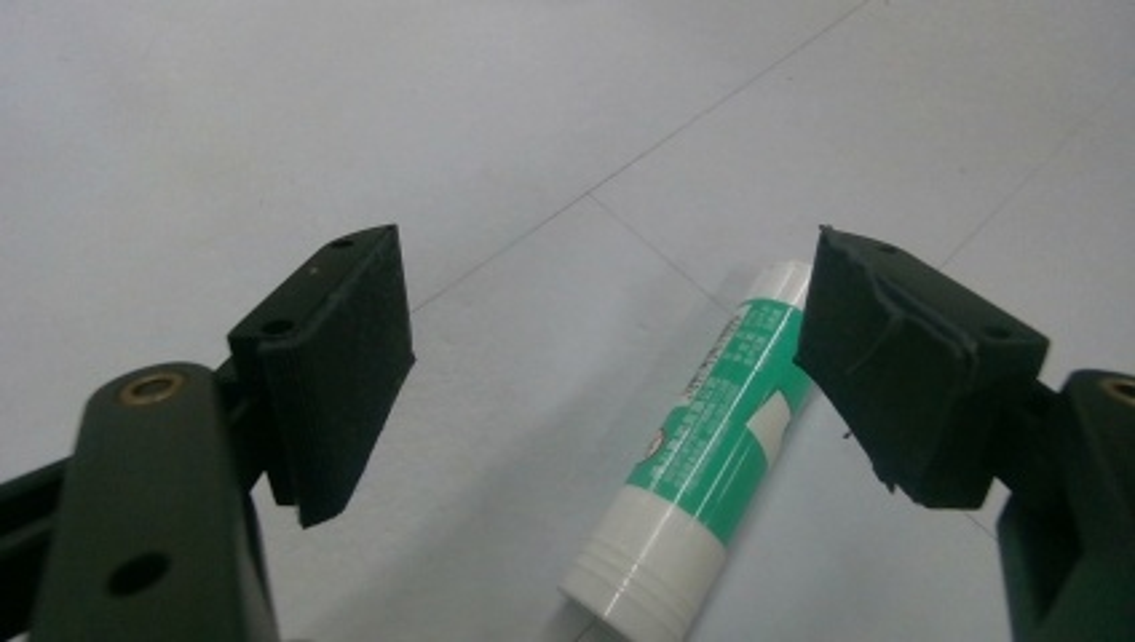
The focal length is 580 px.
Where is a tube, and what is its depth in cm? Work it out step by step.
Position in the image: (710, 442)
Edge pixels: (666, 419), (761, 480)
Apparent size = sqrt((761 - 666)**2 + (480 - 419)**2) = 113 px
Real size ~ 2.3 cm
Depth = focal length * real size / apparent size = 580 * 2.3 / 113 = 11.8 cm
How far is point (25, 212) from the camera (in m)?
0.185
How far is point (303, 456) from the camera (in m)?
0.076
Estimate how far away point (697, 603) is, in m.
0.110
